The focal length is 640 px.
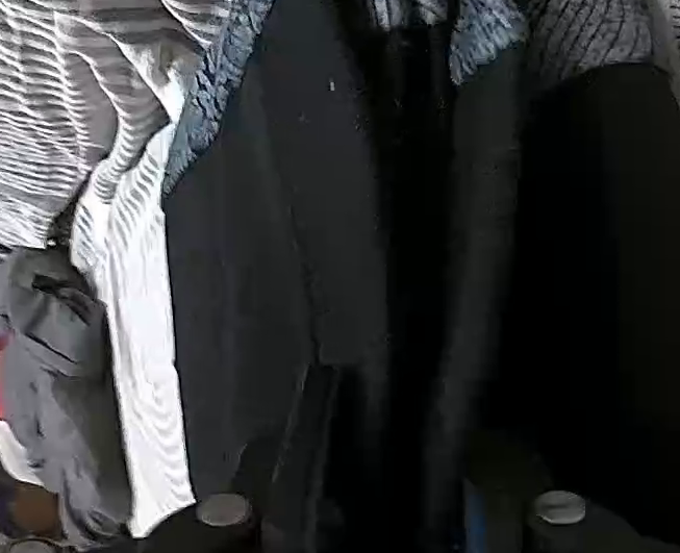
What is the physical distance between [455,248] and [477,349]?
1.7 centimetres

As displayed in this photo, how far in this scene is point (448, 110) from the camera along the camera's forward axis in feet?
0.357

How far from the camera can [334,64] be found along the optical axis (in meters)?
0.111

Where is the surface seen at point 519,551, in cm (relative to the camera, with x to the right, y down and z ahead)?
(2.2, 3.6, 7.5)

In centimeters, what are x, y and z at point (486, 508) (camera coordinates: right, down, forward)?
(2.0, 3.2, 8.3)

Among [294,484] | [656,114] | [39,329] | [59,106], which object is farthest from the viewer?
[39,329]

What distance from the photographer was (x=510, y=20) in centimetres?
10.1

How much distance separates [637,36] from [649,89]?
0.012m

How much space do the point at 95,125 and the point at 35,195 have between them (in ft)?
0.690

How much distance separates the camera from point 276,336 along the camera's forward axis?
0.169 metres

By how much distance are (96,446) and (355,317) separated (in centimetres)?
61.9

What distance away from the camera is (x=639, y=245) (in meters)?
0.112

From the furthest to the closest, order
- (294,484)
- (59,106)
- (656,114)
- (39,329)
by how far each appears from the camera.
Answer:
1. (39,329)
2. (59,106)
3. (656,114)
4. (294,484)

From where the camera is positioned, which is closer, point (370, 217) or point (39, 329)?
point (370, 217)

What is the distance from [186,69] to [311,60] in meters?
0.266

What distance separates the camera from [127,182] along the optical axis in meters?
0.530

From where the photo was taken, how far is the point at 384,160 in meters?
0.107

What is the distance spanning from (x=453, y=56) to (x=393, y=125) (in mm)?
17

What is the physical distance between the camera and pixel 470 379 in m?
0.099

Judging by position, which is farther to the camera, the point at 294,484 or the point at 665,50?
the point at 665,50

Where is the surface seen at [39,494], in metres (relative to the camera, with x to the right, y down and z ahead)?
(-1.687, 1.228, 3.170)

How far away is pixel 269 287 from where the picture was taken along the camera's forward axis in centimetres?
16.9

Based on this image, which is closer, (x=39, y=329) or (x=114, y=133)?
(x=114, y=133)
